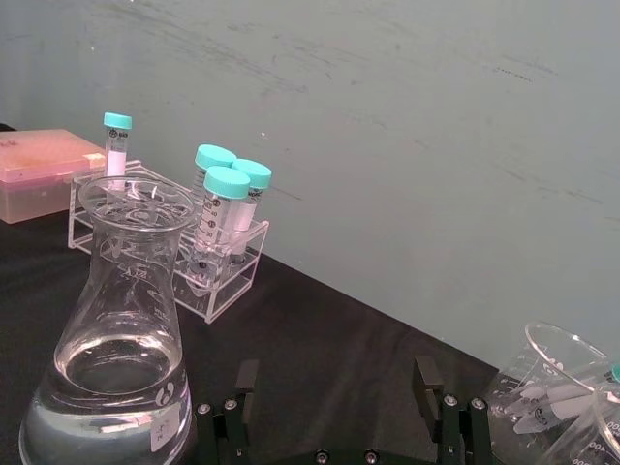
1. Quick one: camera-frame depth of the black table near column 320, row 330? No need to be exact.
around 36 cm
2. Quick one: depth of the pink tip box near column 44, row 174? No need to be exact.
around 35 cm
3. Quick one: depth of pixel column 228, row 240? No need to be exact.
around 31 cm
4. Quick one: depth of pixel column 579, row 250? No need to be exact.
around 60 cm
